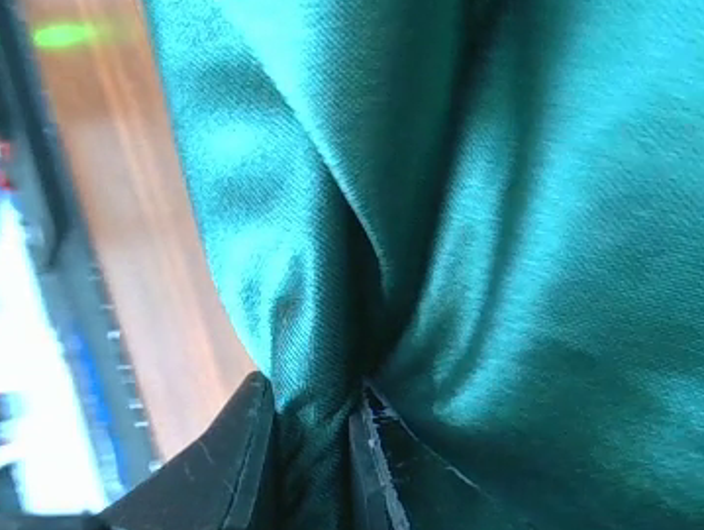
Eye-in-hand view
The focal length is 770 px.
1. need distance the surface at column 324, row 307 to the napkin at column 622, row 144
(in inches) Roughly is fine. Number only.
2
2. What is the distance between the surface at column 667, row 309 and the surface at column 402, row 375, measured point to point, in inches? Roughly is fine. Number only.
2
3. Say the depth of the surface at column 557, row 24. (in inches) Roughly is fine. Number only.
4
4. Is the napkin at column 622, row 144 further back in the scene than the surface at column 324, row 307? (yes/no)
no
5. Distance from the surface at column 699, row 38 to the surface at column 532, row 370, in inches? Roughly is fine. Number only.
2
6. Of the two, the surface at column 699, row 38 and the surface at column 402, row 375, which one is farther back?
surface at column 402, row 375
